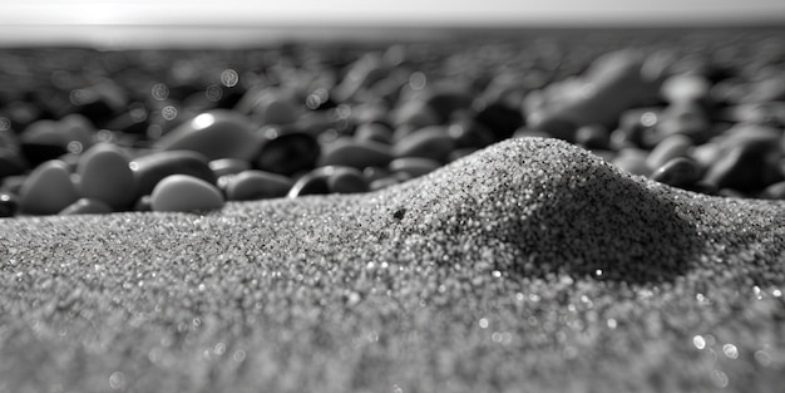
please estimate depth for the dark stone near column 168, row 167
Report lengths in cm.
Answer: about 56.6 cm
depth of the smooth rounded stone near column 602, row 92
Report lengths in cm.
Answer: about 78.1 cm
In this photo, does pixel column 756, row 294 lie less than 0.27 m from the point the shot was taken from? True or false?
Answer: false
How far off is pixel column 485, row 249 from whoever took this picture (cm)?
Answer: about 42.4 cm
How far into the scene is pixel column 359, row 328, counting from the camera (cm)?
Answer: about 39.4 cm
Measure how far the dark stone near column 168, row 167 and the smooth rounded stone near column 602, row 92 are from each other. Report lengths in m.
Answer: about 0.366 m
